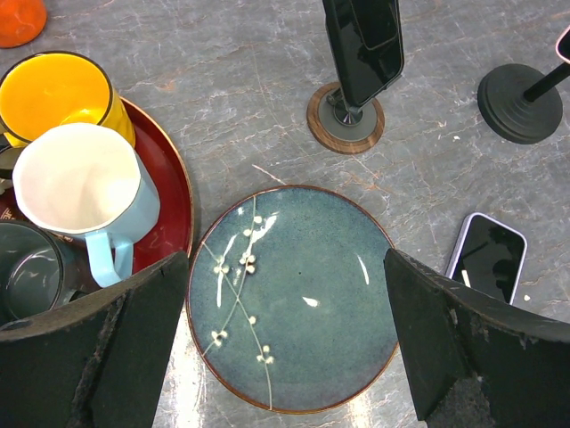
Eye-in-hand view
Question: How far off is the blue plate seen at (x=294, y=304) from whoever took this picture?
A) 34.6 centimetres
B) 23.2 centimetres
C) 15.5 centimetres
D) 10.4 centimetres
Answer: A) 34.6 centimetres

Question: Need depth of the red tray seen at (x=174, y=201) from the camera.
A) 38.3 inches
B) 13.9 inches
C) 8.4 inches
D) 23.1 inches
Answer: B) 13.9 inches

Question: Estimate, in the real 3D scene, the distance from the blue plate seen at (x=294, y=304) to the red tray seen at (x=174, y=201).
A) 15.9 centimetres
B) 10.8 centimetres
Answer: A) 15.9 centimetres

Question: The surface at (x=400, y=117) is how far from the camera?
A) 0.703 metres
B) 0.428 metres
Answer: B) 0.428 metres

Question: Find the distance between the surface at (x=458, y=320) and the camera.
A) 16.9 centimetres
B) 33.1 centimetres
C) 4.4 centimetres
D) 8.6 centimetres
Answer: D) 8.6 centimetres

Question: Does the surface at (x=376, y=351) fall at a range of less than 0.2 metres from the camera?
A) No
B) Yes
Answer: A) No

